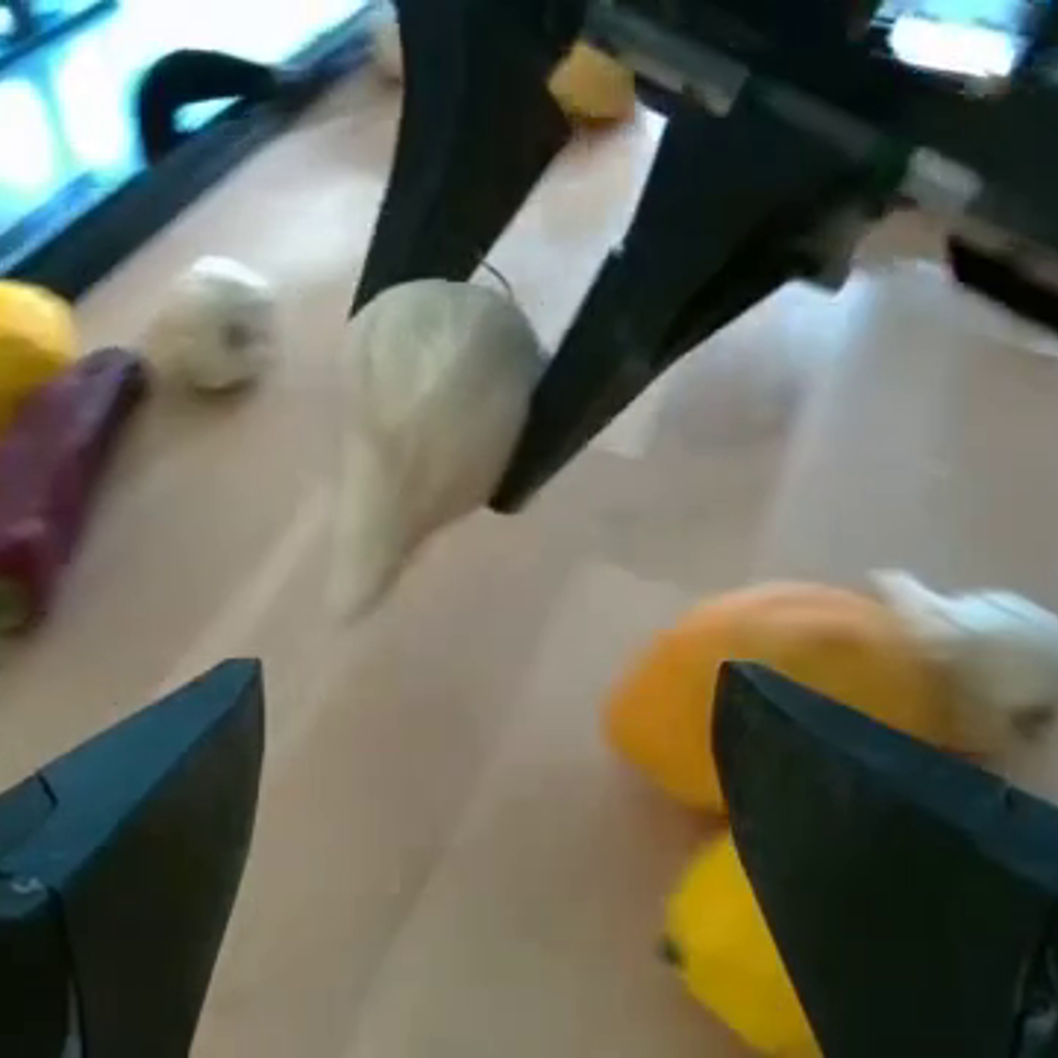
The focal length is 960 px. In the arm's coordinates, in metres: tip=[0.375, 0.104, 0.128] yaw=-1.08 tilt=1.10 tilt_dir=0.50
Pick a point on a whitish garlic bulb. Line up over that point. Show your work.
Whitish garlic bulb: pixel (442, 339)
Spot straight below the gripper: (477, 1050)
Gap right in the picture ≈ -0.003 m
Gap up in the picture ≈ 0.079 m
Picture right, in the arm's axes = (cos(yaw), sin(yaw)) = (cos(-1.08), sin(-1.08)) = (0.471, -0.882)
Picture up, in the arm's axes = (-sin(yaw), cos(yaw)) = (0.882, 0.471)
Move = gap right × picture right + gap up × picture up = -0.003 × (0.471, -0.882) + 0.079 × (0.882, 0.471) = (0.068, 0.040) m
Goal = tip + move = (0.375, 0.104) + (0.068, 0.040) = (0.443, 0.144) m
Length of the move = √(0.068² + 0.040²) = 0.079 m
Already lined up (within 0.02 m)? 0.079 ≥ 0.02, so no
